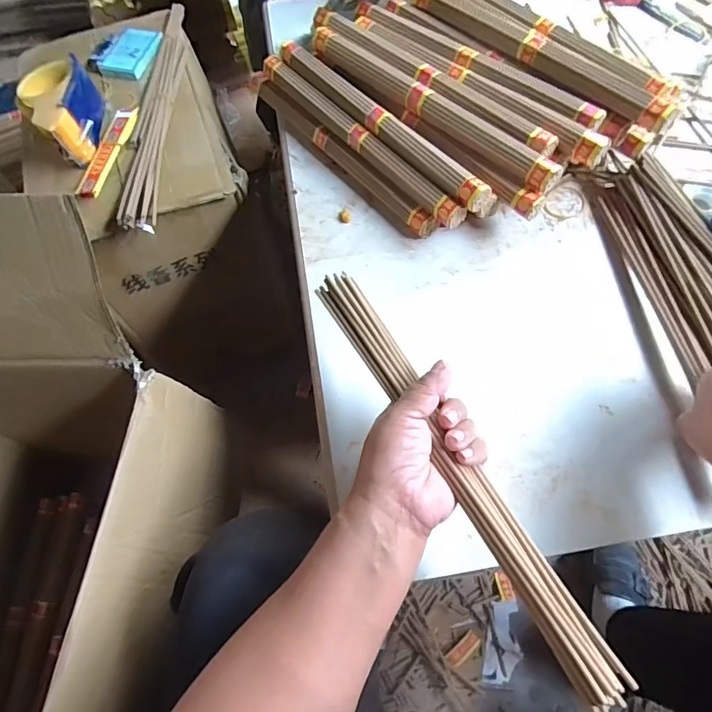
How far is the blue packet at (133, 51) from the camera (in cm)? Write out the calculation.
Endpoints: (98, 57), (155, 56)
Actual span: about 8.3 cm
Span in pixels = sqrt((155 - 98)^2 + (57 - 56)^2) = 57 px
Focal length: about 470 px
Depth = focal length * actual span / span in pixels = 470 * 8.3 / 57 = 68.4 cm
